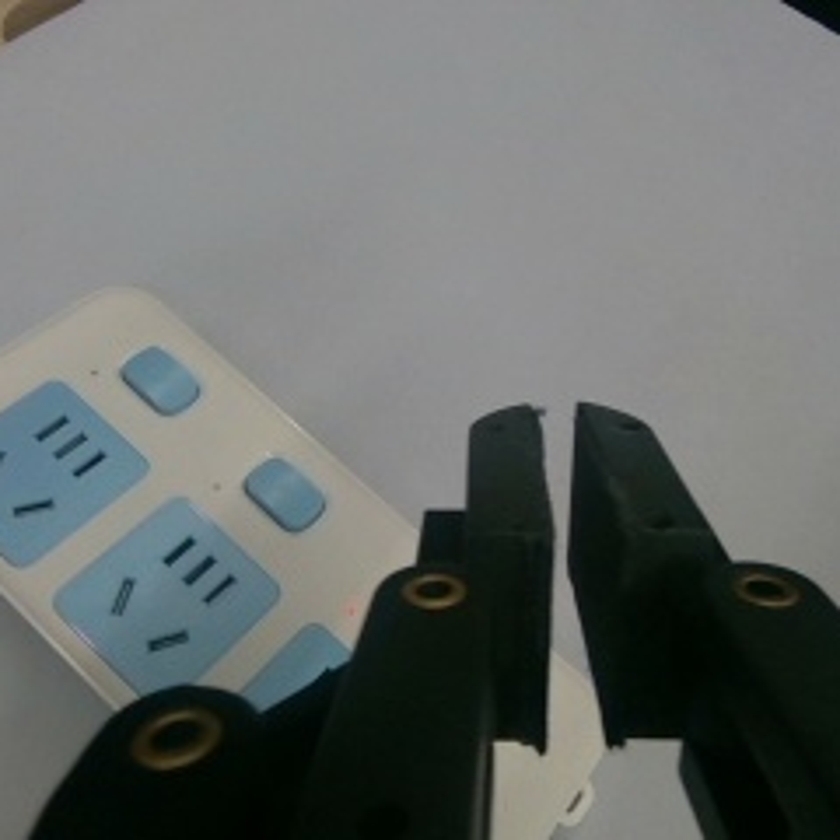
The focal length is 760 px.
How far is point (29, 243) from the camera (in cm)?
22.6
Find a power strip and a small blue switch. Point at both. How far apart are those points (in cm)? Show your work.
Power strip: pixel (187, 544), depth ≈ 16.7 cm
Small blue switch: pixel (155, 376), depth ≈ 18.1 cm
Difference across the image ≈ 4.0 cm
Depth difference = 18.1 − 16.7 = 1.4 cm
Total distance = √(difference across the image² + depth difference²) = √(4.0² + 1.4²) = 4.2 cm
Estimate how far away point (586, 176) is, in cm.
29.2
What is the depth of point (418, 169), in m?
0.27
